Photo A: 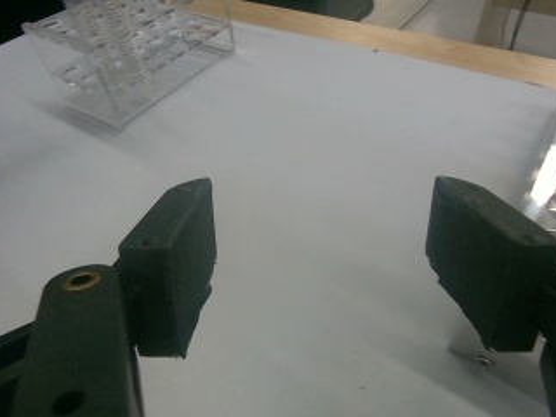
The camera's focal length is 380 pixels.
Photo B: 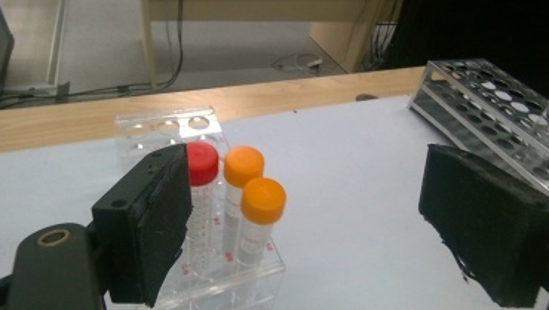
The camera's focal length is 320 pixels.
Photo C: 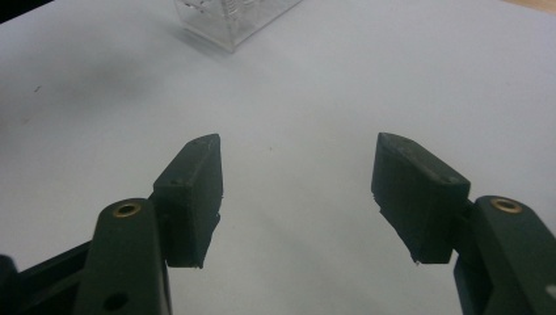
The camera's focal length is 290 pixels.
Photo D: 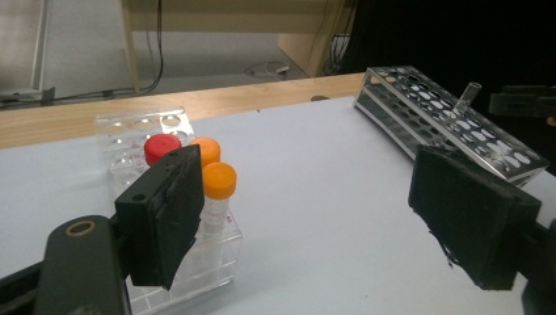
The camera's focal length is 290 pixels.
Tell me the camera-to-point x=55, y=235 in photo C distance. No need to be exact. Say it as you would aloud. Seven inches
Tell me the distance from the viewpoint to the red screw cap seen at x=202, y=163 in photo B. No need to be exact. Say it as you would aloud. Six inches
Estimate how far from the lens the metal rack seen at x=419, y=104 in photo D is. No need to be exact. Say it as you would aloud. Sixteen inches
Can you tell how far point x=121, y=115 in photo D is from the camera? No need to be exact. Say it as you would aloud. Ten inches
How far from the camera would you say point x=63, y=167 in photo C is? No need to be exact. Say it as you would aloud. Eight inches
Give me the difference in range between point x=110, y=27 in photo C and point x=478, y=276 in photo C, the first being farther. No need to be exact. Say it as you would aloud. Ten inches
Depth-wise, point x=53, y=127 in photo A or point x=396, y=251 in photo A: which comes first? Point x=396, y=251 in photo A
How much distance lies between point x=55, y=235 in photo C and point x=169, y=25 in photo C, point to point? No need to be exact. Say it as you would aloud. Nine inches
